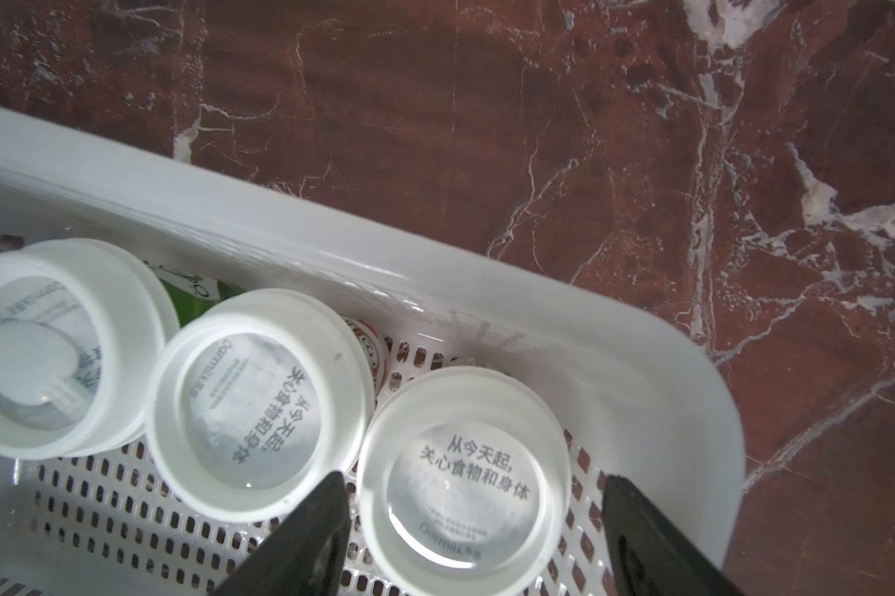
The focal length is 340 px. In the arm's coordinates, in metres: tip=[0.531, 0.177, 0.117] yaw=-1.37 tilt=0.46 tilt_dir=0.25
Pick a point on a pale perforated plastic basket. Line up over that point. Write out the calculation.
Pale perforated plastic basket: pixel (101, 541)
Spot straight below the gripper: (477, 477)
Gap right in the picture ≈ -0.222 m
Gap up in the picture ≈ -0.085 m
Picture right, in the arm's axes = (cos(yaw), sin(yaw)) = (cos(-1.37), sin(-1.37)) = (0.199, -0.980)
Picture up, in the arm's axes = (-sin(yaw), cos(yaw)) = (0.980, 0.199)
Move = gap right × picture right + gap up × picture up = -0.222 × (0.199, -0.980) + (-0.085) × (0.980, 0.199) = (-0.127, 0.201) m
Goal = tip + move = (0.531, 0.177) + (-0.127, 0.201) = (0.404, 0.378) m
Length of the move = √((-0.127)² + 0.201²) = 0.238 m
Lined up already (within 0.02 m)? 0.238 ≥ 0.02, so no
